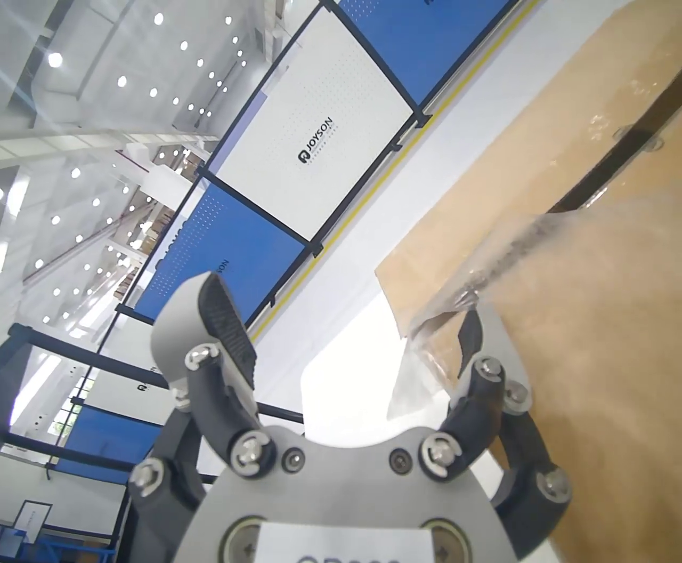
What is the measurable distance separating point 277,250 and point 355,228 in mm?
776

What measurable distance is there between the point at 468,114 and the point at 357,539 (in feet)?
7.34

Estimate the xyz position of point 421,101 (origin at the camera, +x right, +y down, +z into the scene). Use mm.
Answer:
(619, -1525, 2097)

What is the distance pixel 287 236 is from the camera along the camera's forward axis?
2.35 metres

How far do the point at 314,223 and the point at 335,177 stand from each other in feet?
1.47

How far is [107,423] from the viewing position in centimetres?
243.7

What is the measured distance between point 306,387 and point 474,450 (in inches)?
19.78

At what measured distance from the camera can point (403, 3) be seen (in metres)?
1.72

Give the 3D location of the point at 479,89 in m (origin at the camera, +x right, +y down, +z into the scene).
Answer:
(0.956, -1.400, 1.773)

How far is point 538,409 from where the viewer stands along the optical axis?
9.5 cm

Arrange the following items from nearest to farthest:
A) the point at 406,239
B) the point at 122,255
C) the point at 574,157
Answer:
the point at 574,157 → the point at 406,239 → the point at 122,255

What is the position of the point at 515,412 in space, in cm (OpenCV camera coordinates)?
(5.2, 4.1, 7.7)

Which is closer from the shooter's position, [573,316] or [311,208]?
[573,316]

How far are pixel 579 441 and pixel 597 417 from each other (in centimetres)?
1.1

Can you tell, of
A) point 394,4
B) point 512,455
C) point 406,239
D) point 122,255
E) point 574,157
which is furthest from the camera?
point 122,255

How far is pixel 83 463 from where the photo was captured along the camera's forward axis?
1.827 ft

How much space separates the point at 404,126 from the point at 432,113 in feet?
0.85

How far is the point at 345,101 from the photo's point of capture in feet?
6.41

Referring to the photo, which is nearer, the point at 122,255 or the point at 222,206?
the point at 222,206

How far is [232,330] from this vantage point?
10.1 cm

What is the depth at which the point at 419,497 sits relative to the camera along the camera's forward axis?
0.170 ft

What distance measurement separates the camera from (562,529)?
74mm

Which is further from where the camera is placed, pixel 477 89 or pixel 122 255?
pixel 122 255
